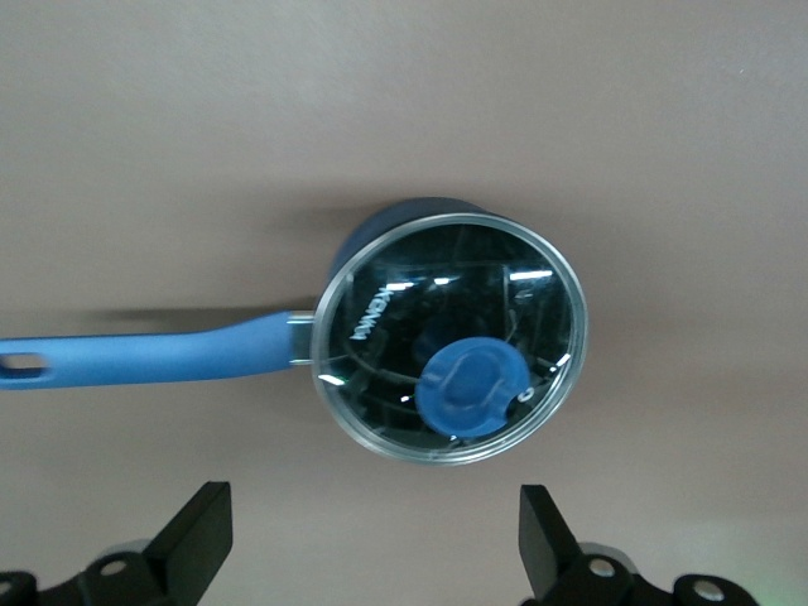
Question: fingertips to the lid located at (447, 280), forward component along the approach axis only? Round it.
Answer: approximately 5 inches

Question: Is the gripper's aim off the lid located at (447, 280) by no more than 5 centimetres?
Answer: no

